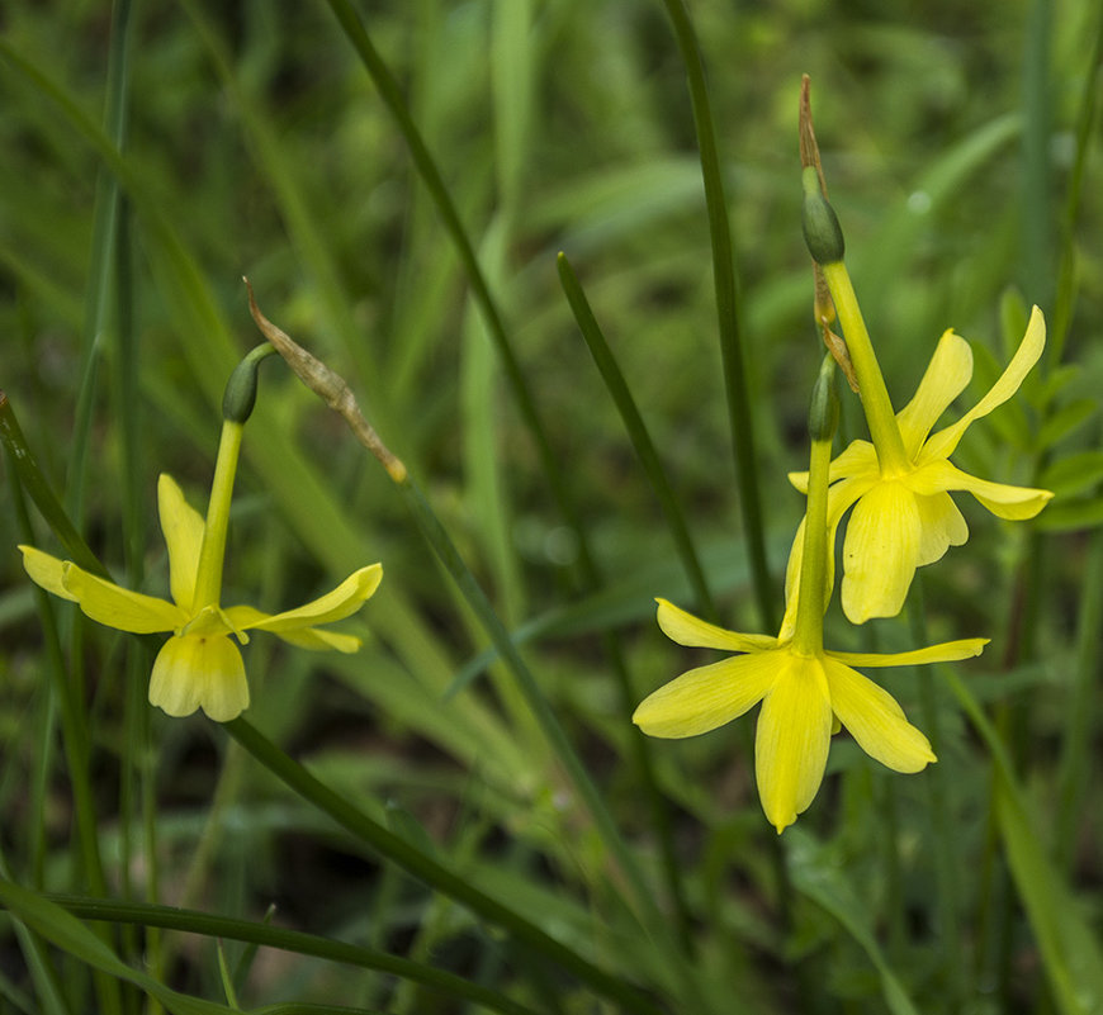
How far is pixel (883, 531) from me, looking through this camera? ~12.4 cm
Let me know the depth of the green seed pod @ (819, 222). ~12.5 cm
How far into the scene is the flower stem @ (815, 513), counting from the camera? ~12.4 cm
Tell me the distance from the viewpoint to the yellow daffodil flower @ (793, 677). ~12.7 cm
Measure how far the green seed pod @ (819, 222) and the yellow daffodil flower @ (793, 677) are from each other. ~3.4 cm
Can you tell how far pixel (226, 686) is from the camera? ~12.9 cm
